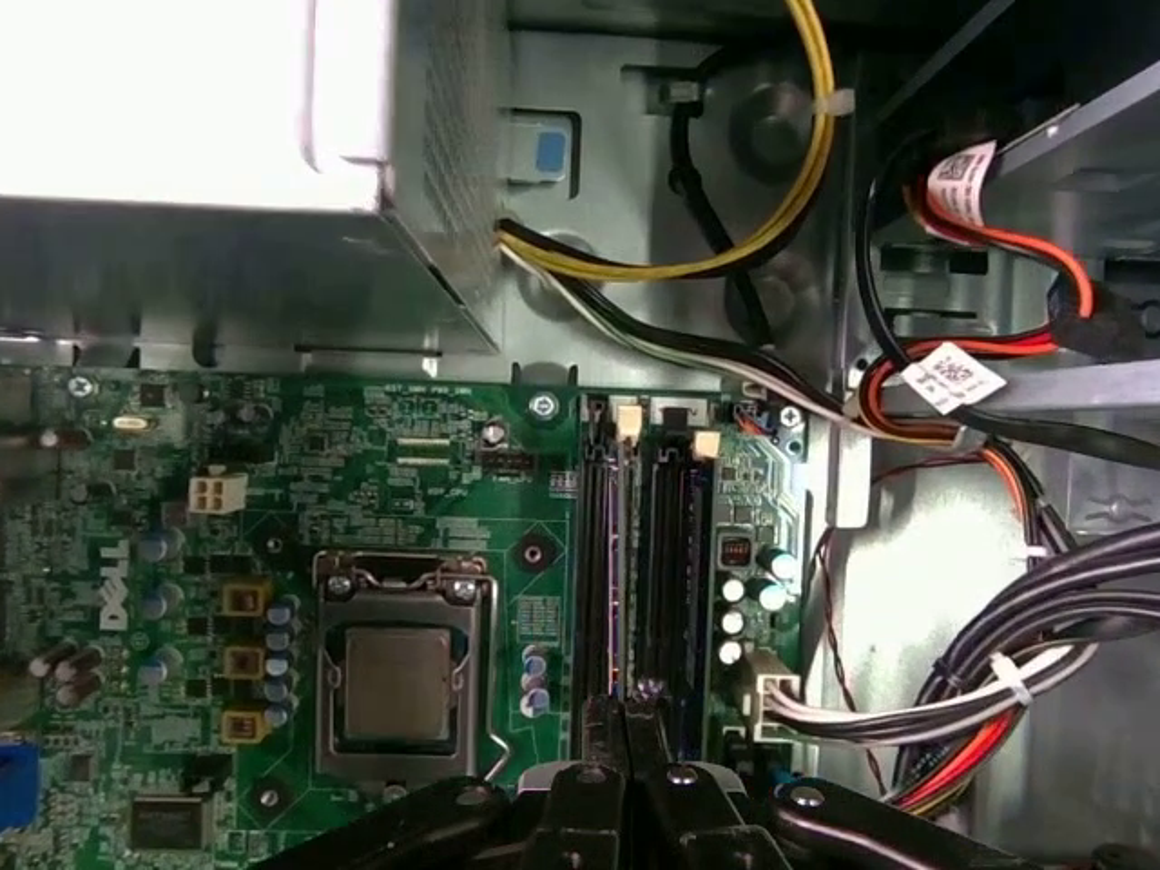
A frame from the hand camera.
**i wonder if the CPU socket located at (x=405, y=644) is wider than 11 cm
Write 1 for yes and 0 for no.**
0

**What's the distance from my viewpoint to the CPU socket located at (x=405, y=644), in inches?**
In camera coordinates, the CPU socket located at (x=405, y=644) has a depth of 8.1 in.

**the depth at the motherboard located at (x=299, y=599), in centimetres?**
From the lens, the motherboard located at (x=299, y=599) is about 20.8 cm away.

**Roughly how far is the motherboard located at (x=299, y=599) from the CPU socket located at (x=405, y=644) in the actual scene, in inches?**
The distance from the motherboard located at (x=299, y=599) to the CPU socket located at (x=405, y=644) is 1.3 in.

